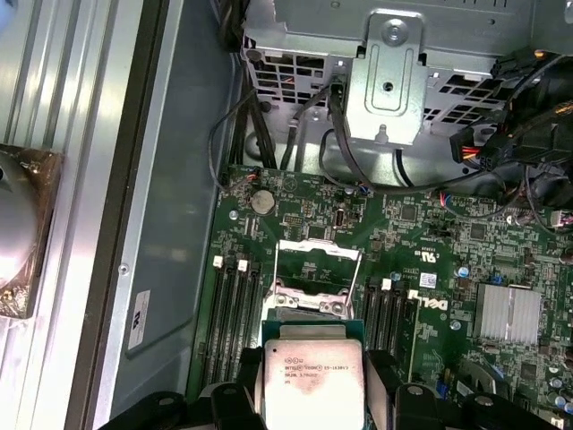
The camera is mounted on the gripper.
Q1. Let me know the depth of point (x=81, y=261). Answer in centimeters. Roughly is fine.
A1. 33 centimeters

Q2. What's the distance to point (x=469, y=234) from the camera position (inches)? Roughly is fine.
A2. 12 inches

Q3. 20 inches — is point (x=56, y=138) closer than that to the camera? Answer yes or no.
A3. Yes

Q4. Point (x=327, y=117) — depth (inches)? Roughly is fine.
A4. 13 inches

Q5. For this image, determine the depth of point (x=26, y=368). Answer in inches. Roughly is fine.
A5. 13 inches

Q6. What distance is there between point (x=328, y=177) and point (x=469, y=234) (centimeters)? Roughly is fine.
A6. 13 centimeters

